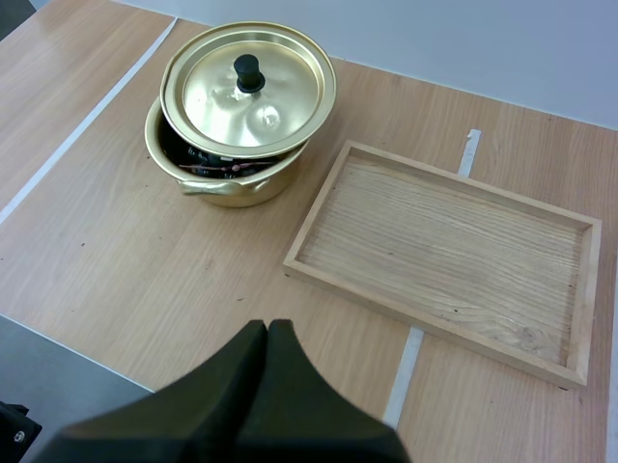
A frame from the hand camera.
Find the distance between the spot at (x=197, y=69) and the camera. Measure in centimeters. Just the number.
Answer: 36.8
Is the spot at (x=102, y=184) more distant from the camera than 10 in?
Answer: Yes
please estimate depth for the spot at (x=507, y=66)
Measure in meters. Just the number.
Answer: 0.419
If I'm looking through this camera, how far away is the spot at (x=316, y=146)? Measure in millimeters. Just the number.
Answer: 433
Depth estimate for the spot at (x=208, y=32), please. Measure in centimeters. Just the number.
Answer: 37.1
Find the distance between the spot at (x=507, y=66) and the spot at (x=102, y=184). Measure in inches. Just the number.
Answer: 18.7
